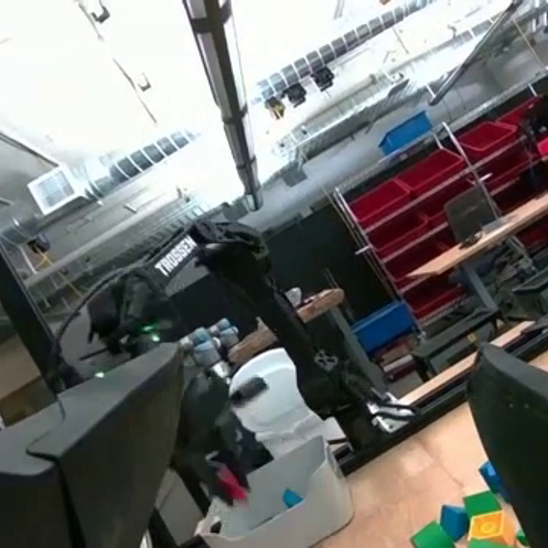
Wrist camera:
- What's the lateral misalignment of the stray blue block located at (455, 522) relative to the jaws, in m?
- Right by 0.153 m
- What's the lateral misalignment of the small green block located at (480, 503) relative to the jaws, in m?
- Right by 0.177 m
- From this vantage point, how far off is the stray blue block located at (455, 522), in m?
- 0.466 m
- Camera-to-small green block located at (480, 503) range, in m?
- 0.468 m
